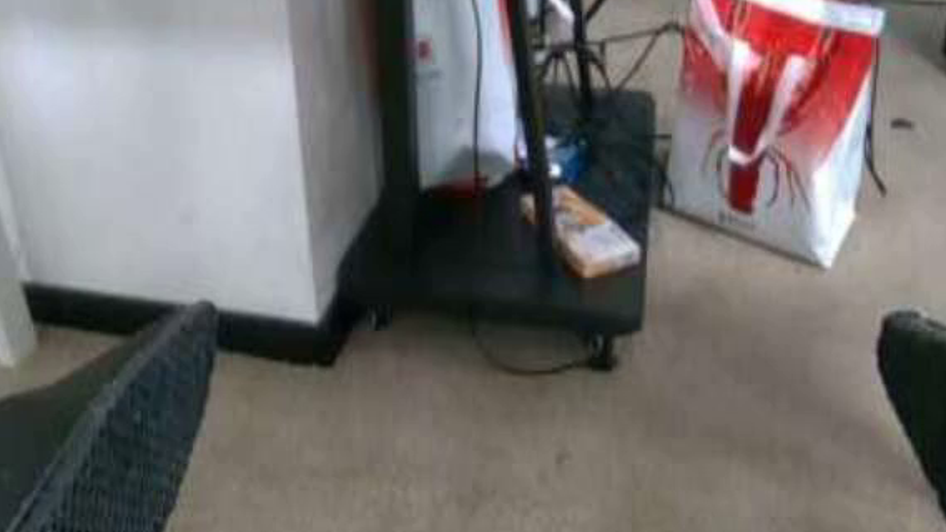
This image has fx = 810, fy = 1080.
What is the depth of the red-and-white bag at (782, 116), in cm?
120.6
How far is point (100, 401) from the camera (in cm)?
8.8
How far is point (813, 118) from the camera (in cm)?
119.4
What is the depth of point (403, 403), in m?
1.042
